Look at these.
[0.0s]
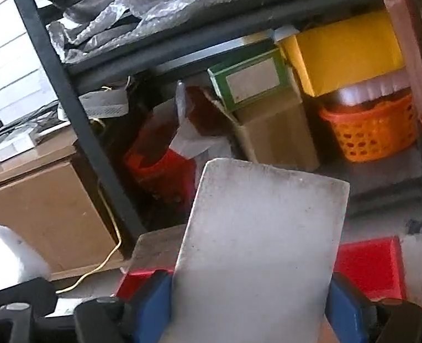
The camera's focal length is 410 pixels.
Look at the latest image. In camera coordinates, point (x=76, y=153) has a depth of 73.4 centimetres.
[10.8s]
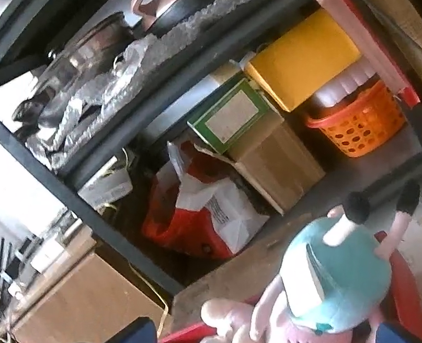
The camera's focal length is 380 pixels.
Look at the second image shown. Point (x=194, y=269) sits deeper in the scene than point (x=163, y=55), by 26.8 centimetres.
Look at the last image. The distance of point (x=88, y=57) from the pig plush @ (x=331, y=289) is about 57.3 centimetres.
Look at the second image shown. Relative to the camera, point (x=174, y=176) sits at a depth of 85.6 centimetres.
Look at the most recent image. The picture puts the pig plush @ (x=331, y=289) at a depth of 22.5 centimetres.
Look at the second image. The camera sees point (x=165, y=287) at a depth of 76.4 centimetres.
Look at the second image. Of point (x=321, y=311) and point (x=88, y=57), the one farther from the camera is point (x=88, y=57).
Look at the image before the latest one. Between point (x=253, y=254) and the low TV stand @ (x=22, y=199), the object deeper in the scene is the low TV stand @ (x=22, y=199).
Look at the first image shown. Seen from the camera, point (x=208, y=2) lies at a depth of 56.0 centimetres.
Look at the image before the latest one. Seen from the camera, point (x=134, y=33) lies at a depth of 58.5 centimetres.
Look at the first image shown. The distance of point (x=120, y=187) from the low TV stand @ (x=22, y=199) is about 22.6 centimetres.
